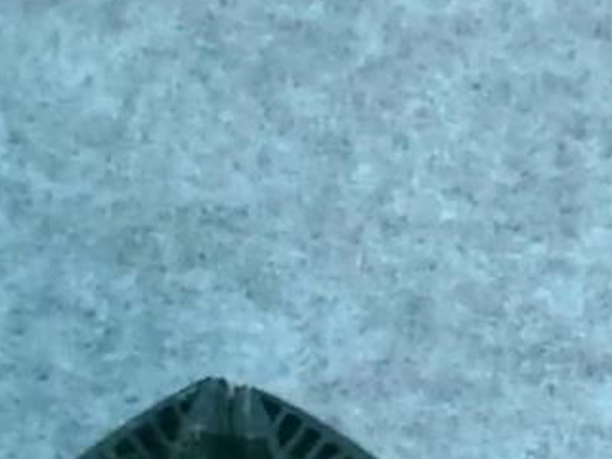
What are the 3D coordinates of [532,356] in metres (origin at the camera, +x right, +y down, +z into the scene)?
(0.036, 0.020, 0.136)

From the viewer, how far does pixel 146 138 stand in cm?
13.2

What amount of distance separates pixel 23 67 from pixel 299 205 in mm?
47

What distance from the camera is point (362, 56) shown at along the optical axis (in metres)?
0.14

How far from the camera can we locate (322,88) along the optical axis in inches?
5.41

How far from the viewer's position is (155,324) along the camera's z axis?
12.8 cm

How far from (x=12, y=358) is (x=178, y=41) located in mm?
54

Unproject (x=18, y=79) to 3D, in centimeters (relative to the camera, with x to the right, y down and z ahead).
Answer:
(-4.3, -2.3, 13.1)

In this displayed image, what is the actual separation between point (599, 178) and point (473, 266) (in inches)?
1.04

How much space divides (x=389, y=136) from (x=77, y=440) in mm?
66

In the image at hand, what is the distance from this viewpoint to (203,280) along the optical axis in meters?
0.13

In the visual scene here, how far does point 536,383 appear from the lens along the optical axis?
0.14 metres

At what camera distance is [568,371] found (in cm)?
13.7

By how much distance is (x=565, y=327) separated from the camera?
0.14 metres

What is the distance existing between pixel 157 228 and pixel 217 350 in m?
0.02

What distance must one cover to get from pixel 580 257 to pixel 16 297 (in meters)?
0.09

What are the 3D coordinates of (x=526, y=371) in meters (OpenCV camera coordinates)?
(0.035, 0.023, 0.136)

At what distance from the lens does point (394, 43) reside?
0.14 meters
